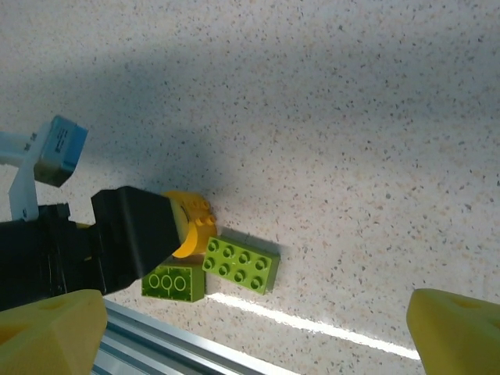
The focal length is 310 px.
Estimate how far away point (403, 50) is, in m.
0.229
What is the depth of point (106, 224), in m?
0.196
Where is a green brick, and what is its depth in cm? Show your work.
Position in the image: (251, 267)
Endpoints: (205, 253), (275, 276)
Size in pixels = sqrt((275 - 205)^2 + (276 - 253)^2) = 74 px
True size: about 6.5 cm
Distance = focal length * true size / size in pixels = 310 * 6.5 / 74 = 27.2 cm
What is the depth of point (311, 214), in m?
0.253
